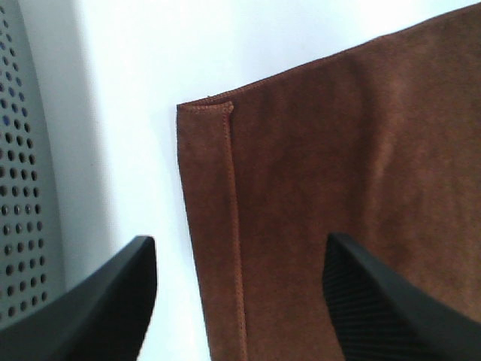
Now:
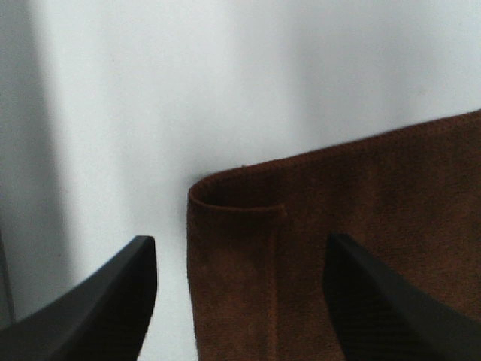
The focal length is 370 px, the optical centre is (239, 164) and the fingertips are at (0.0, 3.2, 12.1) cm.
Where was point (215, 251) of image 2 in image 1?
[193, 139]
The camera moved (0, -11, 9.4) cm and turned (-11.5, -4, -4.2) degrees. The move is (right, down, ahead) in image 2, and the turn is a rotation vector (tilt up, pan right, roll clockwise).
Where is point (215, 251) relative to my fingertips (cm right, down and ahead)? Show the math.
Match in image 1: (193, 139)
Lens distortion: small
Corrected for the turn = (193, 139) rotated by (11.5, 4, 4.2) degrees = (223, 60)
Parallax in y = 60 − 251 = -191 px
Pixels from centre = 60 − 164 = -104 px
Depth = (focal length × move down − pixels from centre × move ahead) / parallax = (370 × (-11) − (-104) × 9.4) / (-191) = (-4070 − (-977.6)) / (-191) = -3092.4 / (-191) = 16.2 cm
Right of the camera = (x − centre x) × depth / focal length = (215 − 239) × 16.2 / 370 = -1.1 cm
Down from the camera = (y − centre y) × depth / focal length = (251 − 164) × 16.2 / 370 = 3.8 cm
From the fingertips = (right, down, depth) − fingertips = (-1.1, 3.8, 16.2) − (0.0, 3.2, 12.1) = (-1.1, 0.6, 4.1) cm
Would the fingertips close on that exact spot? no
